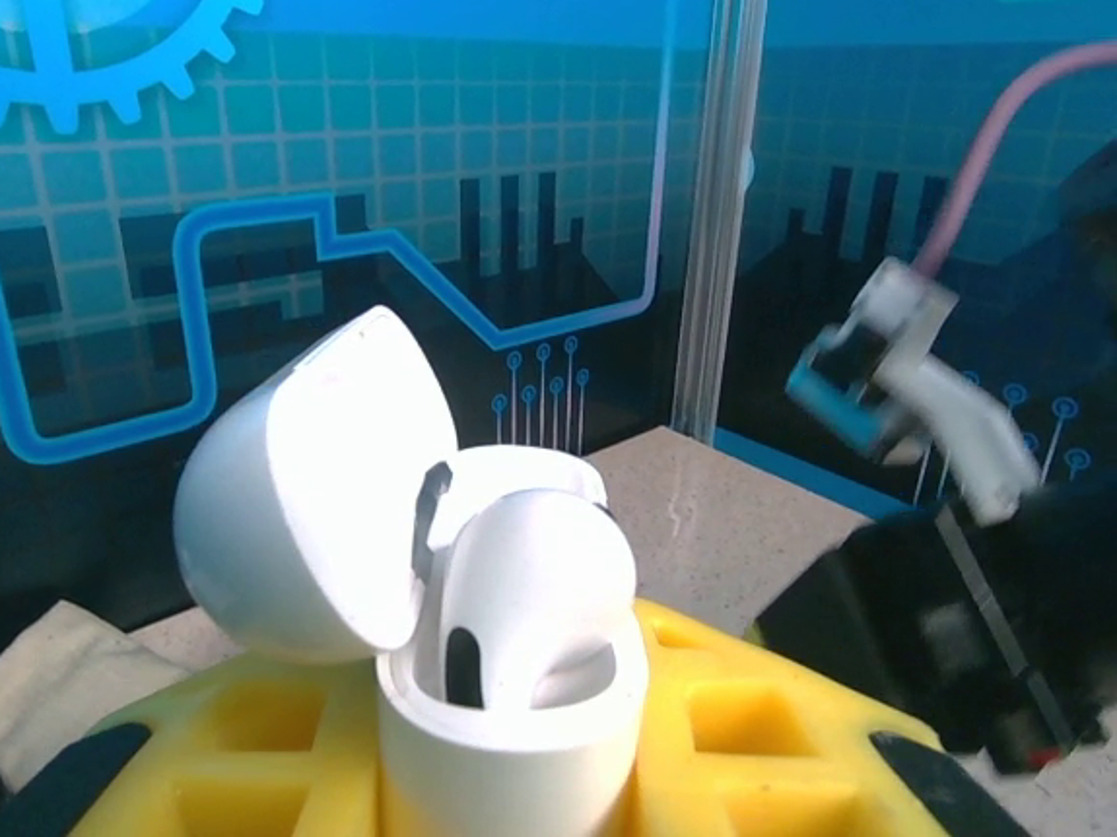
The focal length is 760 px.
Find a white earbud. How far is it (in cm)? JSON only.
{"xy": [541, 579], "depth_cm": 5.6}
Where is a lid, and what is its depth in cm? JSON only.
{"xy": [304, 478], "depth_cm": 5.1}
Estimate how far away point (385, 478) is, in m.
0.066
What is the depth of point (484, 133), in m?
0.621
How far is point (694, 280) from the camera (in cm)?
83.4
